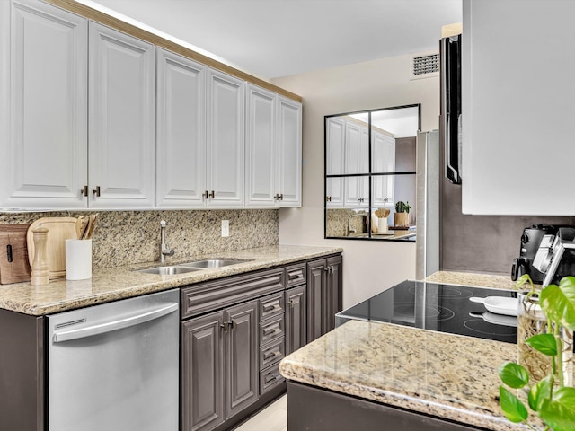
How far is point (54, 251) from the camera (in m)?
2.057
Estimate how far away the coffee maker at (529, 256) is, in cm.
189.5
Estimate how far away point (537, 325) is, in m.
0.797
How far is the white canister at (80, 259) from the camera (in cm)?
199.3
